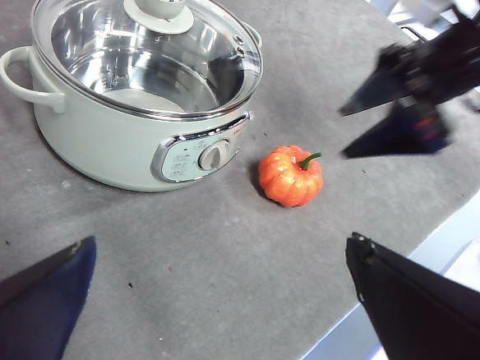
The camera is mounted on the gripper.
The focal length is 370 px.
Plotting raw top-origin pixel (x, y) centers on a standard y-up chart, which point sits nearer the chart's top, the orange pumpkin or the lid? Answer: the orange pumpkin
If I want to set a napkin beside the lid on the side facing the orange pumpkin, which side of the lid is that in the image, right or left? Answer: right
Where would you grab the pot at (146, 71), its left or right side, to pull it out toward the nearest side edge of the image? Answer: left
Which of the orange pumpkin or the knob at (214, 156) does not have the other one to its left, from the camera's view? Answer: the knob
If the robot collected items in top-down order as shown in the photo, which of the lid or the orange pumpkin would be collected earlier? Answer: the lid
Could a small rightward step, from the camera's view, help line the gripper up with the lid? Answer: no
